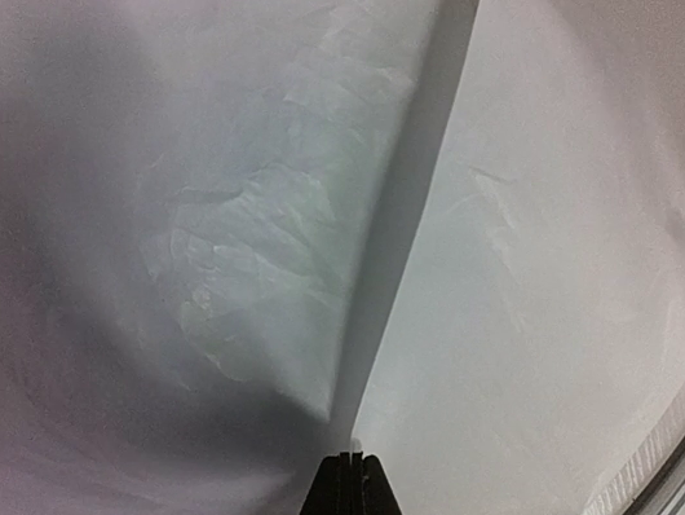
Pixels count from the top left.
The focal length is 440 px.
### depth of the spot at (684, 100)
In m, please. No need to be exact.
approximately 0.15 m

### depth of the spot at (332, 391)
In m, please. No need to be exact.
approximately 0.11 m

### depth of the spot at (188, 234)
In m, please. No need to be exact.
approximately 0.09 m

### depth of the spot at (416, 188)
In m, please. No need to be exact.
approximately 0.11 m

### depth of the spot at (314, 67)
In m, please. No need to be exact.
approximately 0.10 m

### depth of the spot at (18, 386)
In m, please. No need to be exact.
approximately 0.08 m

